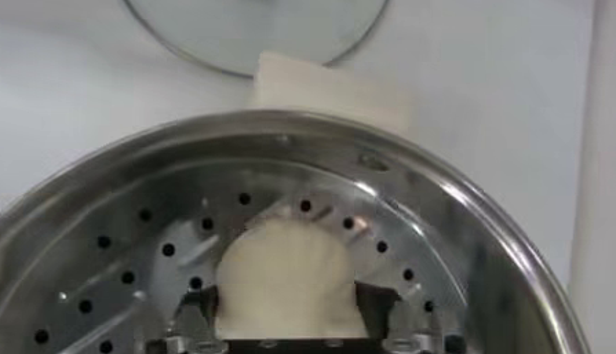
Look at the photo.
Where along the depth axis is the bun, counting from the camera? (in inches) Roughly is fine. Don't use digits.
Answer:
Nine inches.
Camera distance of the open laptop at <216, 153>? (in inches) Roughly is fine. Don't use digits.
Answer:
Open laptop not found.
